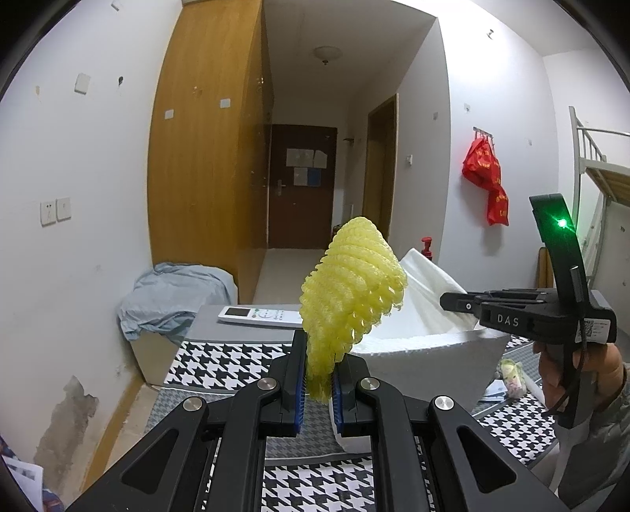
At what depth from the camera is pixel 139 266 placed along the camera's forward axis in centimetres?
116.1

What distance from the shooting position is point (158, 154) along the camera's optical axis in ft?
3.600

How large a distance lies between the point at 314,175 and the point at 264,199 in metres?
1.008

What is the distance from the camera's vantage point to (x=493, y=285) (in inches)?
63.44

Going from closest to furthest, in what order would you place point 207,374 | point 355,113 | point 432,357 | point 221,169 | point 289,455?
1. point 432,357
2. point 289,455
3. point 207,374
4. point 221,169
5. point 355,113

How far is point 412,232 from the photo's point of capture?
5.884ft

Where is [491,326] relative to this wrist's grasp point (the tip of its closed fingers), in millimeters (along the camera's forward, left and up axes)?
(12, -130, -4)

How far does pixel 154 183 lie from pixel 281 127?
2853 mm

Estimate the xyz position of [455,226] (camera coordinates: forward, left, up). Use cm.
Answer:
(138.8, -91.0, 31.5)

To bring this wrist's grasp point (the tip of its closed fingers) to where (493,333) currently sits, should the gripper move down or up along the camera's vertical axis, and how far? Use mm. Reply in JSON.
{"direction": "down", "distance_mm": 21}

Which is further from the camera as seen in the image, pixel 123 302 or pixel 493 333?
pixel 123 302

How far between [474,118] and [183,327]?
6.968ft

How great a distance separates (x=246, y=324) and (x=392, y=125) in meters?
2.402

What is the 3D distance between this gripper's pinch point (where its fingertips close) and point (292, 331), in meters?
0.347

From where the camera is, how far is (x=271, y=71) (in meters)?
2.219

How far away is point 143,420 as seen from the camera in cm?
82.7

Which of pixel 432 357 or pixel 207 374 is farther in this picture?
pixel 207 374

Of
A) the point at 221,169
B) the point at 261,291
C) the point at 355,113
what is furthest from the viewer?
the point at 355,113

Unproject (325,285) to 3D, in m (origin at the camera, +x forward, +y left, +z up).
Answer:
(0.098, -0.003, -0.005)

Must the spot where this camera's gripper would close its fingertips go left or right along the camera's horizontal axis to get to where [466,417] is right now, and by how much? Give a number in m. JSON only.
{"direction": "right", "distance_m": 0.044}

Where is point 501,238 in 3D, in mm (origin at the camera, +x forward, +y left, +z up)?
(1469, -1428, 280)

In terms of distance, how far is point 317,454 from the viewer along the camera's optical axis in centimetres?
22.4

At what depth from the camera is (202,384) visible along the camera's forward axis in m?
0.310

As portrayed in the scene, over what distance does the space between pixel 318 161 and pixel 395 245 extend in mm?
2282

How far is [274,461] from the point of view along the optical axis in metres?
0.210

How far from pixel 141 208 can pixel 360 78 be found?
2.956 metres

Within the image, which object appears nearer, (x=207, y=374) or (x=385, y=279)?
(x=385, y=279)
